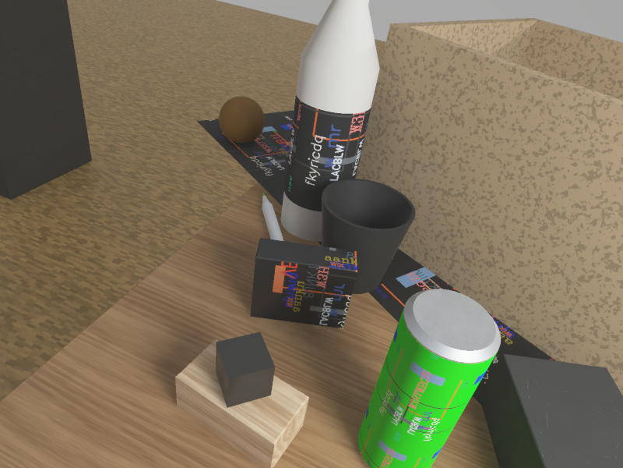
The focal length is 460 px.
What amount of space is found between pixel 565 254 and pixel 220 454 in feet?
1.020

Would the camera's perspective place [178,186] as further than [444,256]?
Yes

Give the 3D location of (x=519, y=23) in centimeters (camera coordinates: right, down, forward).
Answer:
(26.2, -26.5, 57.5)

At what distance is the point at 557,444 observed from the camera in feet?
0.938

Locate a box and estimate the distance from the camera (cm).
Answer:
(303, 283), 38.0 cm

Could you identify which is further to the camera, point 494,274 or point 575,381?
point 494,274

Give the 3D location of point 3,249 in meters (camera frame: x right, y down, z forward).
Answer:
(-1.024, 0.050, 1.516)

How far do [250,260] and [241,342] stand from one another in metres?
0.176

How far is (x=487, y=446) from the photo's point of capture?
1.104 ft

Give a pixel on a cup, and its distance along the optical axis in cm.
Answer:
(369,213), 47.1 cm

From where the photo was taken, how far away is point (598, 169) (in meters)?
0.342

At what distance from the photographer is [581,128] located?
34.3cm

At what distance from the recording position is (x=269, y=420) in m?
0.289

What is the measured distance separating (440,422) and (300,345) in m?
0.154

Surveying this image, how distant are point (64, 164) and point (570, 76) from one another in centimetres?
189.9

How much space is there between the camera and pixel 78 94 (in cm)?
185.1

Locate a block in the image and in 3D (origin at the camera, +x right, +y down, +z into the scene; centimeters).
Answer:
(245,421), at (-4.1, 11.8, 28.7)

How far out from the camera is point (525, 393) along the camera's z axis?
1.031 feet

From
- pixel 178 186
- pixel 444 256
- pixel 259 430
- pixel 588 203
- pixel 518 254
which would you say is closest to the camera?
pixel 259 430

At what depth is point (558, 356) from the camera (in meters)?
0.412
